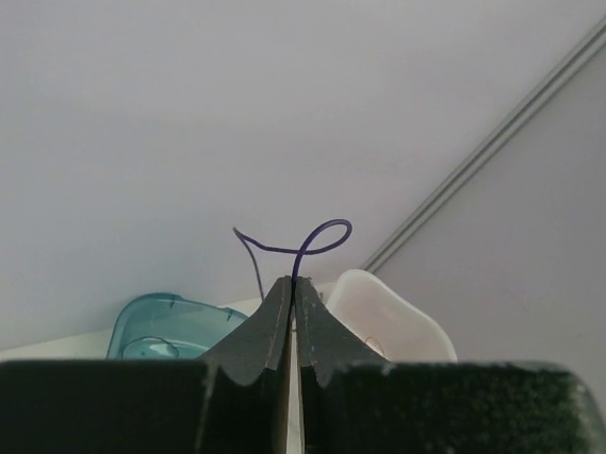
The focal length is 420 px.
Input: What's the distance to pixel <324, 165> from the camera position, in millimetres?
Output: It's 617 millimetres away.
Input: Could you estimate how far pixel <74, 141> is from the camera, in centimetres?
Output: 37.5 centimetres or so.
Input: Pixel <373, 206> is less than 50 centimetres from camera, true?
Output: no
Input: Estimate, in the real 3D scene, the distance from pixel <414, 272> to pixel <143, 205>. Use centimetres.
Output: Close to 68.8 centimetres.
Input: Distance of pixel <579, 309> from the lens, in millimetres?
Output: About 751 millimetres from the camera.
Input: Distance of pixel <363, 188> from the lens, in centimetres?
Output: Somewhere near 73.7 centimetres.
